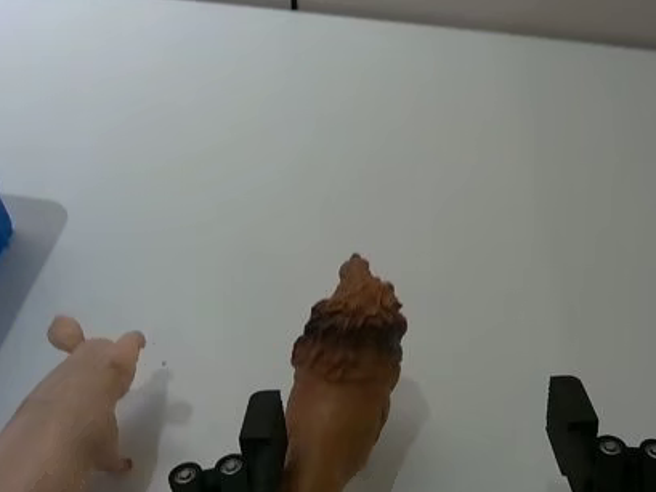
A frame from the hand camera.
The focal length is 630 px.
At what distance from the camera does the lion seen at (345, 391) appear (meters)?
It's roughly 0.166 m from the lens.
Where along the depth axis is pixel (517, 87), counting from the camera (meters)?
Around 0.387 m.
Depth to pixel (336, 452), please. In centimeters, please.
Roughly 16.2 cm.
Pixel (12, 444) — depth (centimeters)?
It's roughly 18.1 cm from the lens.
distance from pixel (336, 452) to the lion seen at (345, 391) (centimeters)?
That's roughly 1.5 cm.
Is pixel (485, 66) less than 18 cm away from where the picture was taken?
no
